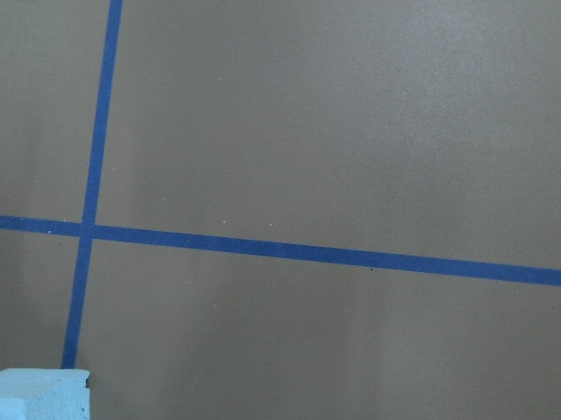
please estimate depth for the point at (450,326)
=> Maybe 25.7 centimetres.
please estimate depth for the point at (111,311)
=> Maybe 28.2 centimetres.
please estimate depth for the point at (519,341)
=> Maybe 25.1 centimetres.
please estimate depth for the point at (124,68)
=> Maybe 29.8 centimetres.
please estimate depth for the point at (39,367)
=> Maybe 28.4 centimetres.
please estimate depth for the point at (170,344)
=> Maybe 27.5 centimetres.
